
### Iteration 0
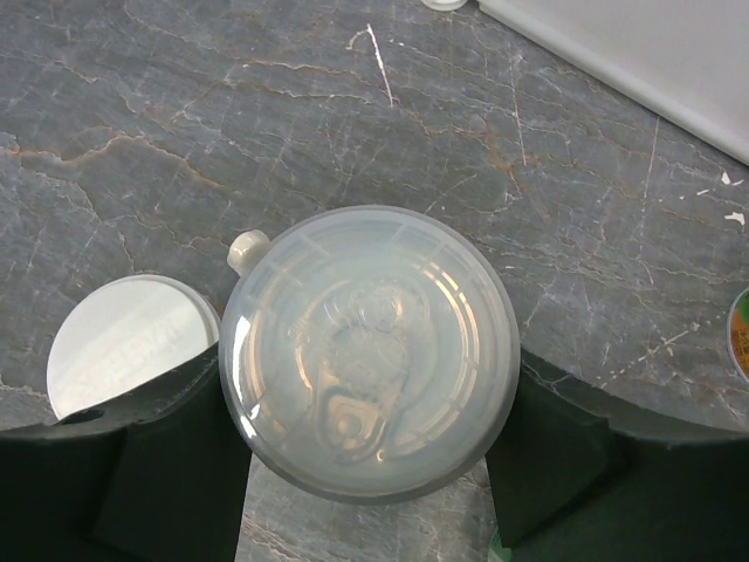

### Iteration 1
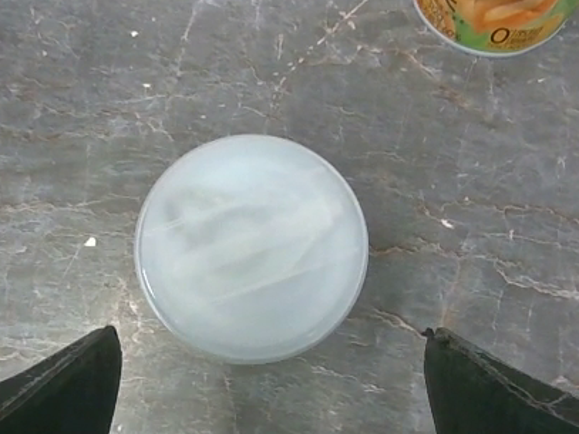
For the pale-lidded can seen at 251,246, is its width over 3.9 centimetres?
Yes.
